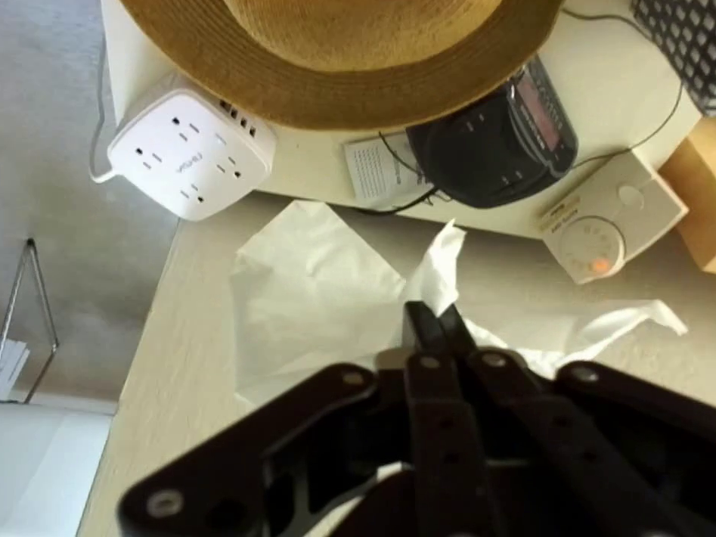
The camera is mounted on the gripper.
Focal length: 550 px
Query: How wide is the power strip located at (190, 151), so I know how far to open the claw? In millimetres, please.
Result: Roughly 106 millimeters.
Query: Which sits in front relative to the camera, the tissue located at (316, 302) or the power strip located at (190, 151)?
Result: The tissue.
